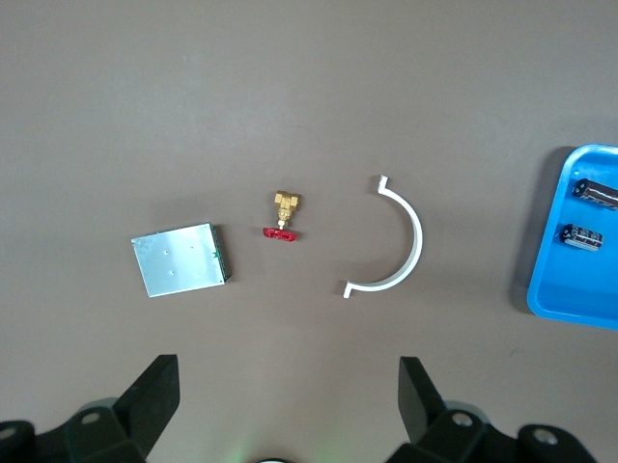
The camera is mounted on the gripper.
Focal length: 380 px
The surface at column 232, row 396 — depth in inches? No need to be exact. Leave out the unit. 26
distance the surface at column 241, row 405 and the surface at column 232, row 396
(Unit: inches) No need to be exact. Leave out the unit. 1
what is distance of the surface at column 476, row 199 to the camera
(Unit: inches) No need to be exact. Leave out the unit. 22
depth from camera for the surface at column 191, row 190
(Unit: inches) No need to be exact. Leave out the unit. 23
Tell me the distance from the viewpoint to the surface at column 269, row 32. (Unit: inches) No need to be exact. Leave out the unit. 21
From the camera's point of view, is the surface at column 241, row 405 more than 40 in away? No
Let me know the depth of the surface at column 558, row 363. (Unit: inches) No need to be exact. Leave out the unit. 24
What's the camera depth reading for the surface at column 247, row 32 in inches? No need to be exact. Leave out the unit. 21
